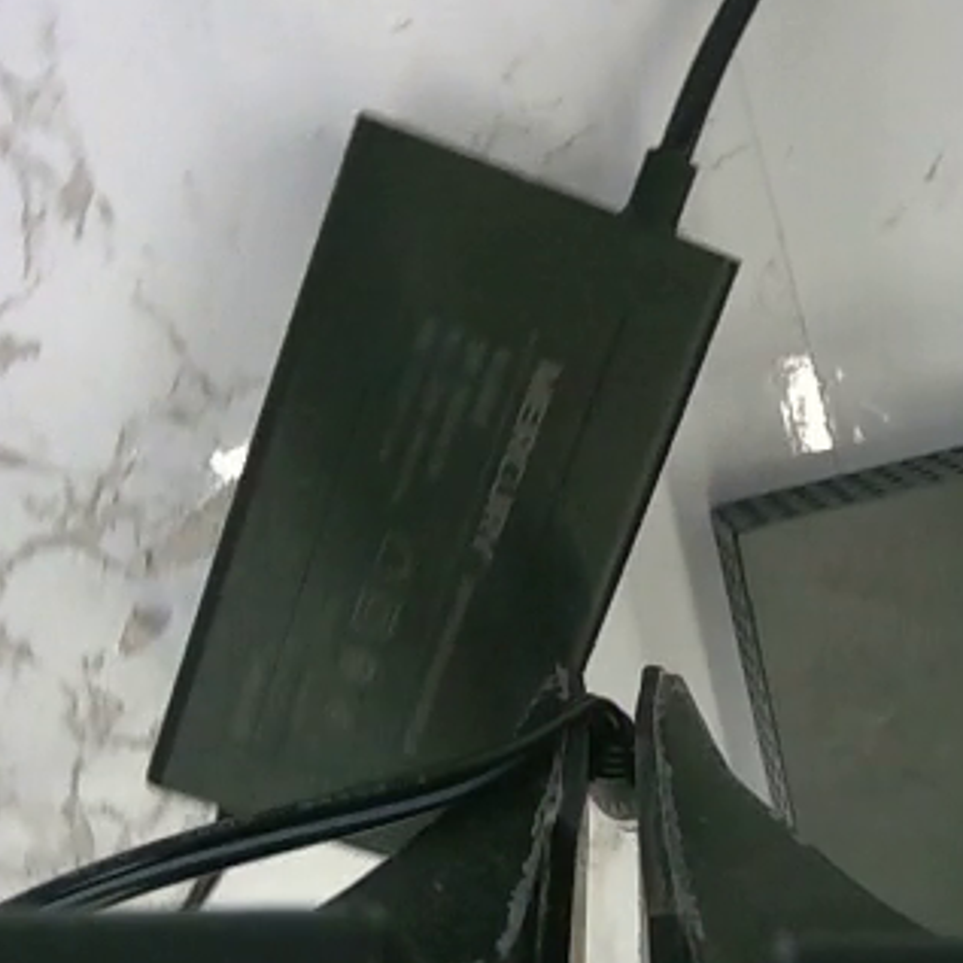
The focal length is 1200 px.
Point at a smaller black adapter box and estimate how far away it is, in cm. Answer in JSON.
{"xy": [493, 350], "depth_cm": 17.0}
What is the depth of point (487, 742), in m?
0.182
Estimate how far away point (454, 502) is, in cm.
17.4
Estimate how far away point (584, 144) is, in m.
0.200
